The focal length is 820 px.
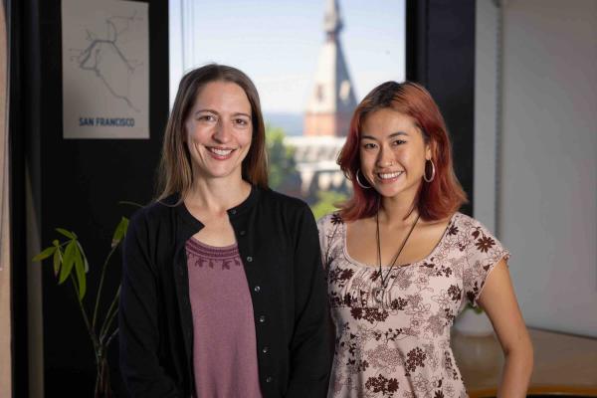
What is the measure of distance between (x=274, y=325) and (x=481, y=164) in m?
2.54

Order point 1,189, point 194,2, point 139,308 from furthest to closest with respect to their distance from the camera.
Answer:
point 194,2 → point 1,189 → point 139,308

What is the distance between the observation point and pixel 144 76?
3070 mm

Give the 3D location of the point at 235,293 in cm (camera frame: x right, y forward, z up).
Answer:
(-14, 180, -21)

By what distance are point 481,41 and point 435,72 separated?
0.97ft

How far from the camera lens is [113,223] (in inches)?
119

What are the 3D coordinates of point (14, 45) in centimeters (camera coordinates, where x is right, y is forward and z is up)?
(-98, 283, 53)

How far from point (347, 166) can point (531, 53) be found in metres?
2.20

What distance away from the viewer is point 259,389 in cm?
181

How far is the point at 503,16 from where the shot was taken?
4035 mm

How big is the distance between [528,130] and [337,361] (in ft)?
7.62

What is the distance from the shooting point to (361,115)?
79.3 inches

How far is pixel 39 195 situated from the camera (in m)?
2.84

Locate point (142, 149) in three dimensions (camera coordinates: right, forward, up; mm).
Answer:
(-587, 3094, 186)

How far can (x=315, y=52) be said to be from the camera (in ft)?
12.1

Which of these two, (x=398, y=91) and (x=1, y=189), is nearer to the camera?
(x=398, y=91)

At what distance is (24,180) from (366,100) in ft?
4.75

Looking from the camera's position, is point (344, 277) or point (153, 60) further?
point (153, 60)

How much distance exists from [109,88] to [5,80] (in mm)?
460

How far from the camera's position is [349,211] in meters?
2.10

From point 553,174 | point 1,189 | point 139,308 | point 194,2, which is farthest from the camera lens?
point 553,174

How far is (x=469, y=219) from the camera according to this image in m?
2.04
